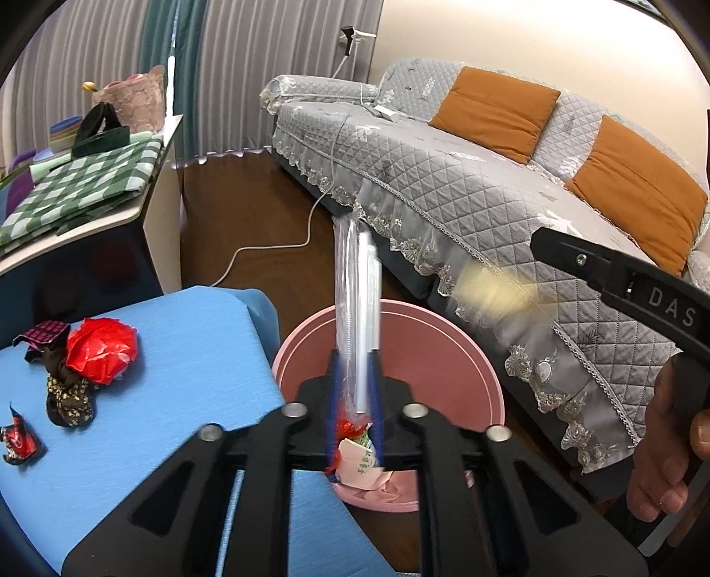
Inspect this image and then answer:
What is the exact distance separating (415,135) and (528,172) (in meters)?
0.374

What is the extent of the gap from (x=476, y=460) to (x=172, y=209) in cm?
64.5

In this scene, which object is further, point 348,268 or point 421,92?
point 421,92

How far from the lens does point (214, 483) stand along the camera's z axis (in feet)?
0.163

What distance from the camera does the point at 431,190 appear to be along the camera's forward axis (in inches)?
21.66

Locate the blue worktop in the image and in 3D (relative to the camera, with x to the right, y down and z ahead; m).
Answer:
(176, 356), at (-0.159, 0.059, 0.201)

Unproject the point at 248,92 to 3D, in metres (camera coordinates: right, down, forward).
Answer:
(-0.764, -1.410, 1.465)

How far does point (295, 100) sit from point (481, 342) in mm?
1493

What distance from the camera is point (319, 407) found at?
0.275 ft

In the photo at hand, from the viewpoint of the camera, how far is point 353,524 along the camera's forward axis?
13.1cm

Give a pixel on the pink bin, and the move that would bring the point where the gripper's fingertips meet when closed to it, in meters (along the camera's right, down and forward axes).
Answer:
[443,337], offset (0.116, 0.029, 0.211)

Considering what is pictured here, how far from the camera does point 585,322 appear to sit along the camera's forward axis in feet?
1.058

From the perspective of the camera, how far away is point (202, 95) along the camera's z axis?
1.296 meters

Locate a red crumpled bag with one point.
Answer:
[102, 349]

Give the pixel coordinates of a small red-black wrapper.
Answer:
(17, 439)

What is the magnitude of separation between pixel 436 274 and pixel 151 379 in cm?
60.3

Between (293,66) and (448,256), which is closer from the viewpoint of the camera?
(448,256)

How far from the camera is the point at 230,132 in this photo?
161.8 cm

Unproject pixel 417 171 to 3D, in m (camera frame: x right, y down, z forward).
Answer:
(0.141, -0.268, 0.569)

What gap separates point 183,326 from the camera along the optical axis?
0.739 ft

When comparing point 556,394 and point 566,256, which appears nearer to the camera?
point 566,256

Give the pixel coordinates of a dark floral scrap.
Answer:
(69, 396)
